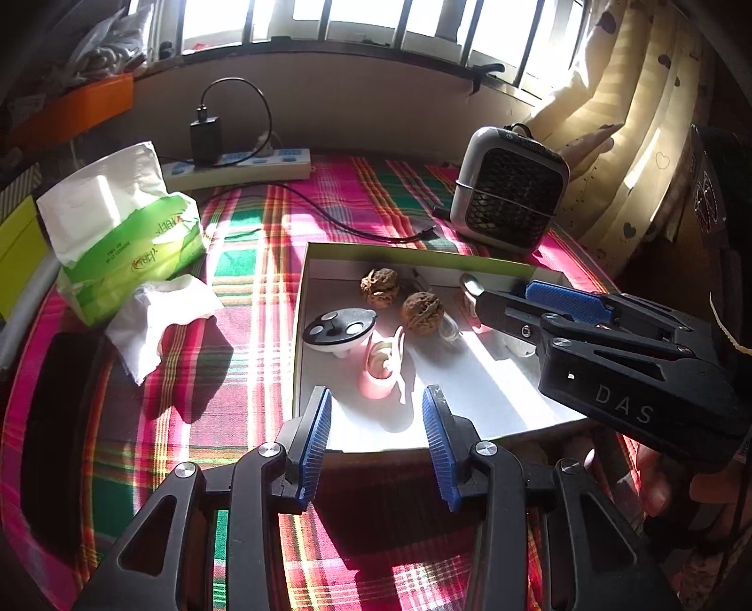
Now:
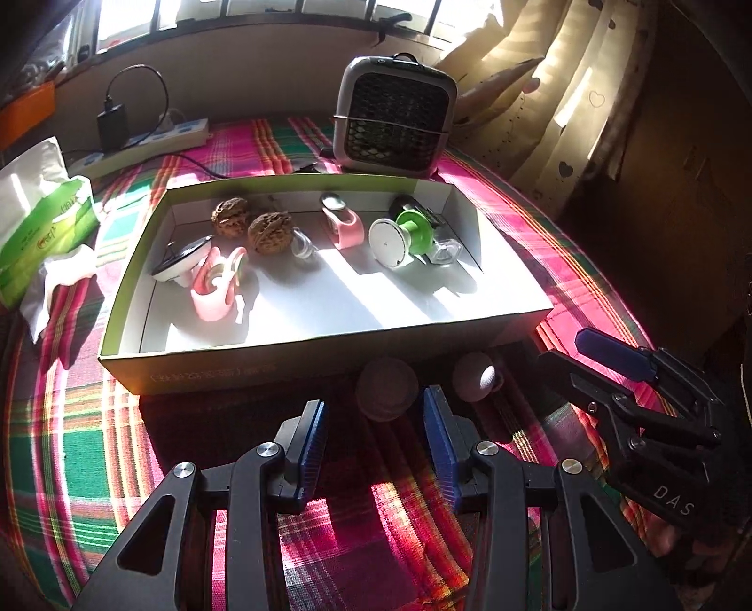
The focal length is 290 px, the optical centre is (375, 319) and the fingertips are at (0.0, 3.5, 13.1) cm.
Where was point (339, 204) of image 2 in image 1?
[479, 289]
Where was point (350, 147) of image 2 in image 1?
[471, 218]
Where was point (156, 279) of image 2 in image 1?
[311, 347]
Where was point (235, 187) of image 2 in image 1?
[379, 254]
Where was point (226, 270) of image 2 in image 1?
[394, 352]
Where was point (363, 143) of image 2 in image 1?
[483, 216]
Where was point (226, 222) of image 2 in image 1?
[380, 295]
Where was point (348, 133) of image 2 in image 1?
[471, 204]
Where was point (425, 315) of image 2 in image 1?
[552, 410]
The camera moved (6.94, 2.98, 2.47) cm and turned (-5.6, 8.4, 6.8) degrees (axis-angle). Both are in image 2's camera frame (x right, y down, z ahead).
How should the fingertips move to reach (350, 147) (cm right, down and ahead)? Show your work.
Match in image 1: (471, 218)
Lens distortion: too large to triangulate
Depth ≈ 25.3 cm
Right of the camera ≈ -2.5 cm
Down from the camera ≈ -17.2 cm
Offset = (right, down, depth) - fingertips = (-2.5, -17.2, 25.3) - (0.0, 3.5, 13.1) = (-2.5, -20.7, 12.2) cm
Between the fingers? no
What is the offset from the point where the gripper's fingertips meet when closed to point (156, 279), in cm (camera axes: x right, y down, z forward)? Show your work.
Match in image 1: (311, 347)
Lens distortion: too large to triangulate
Depth ≈ 13.3 cm
Right of the camera ≈ -12.8 cm
Down from the camera ≈ -2.4 cm
Offset = (right, down, depth) - fingertips = (-12.8, -2.4, 13.3) - (0.0, 3.5, 13.1) = (-12.8, -5.9, 0.2) cm
Between the fingers? no
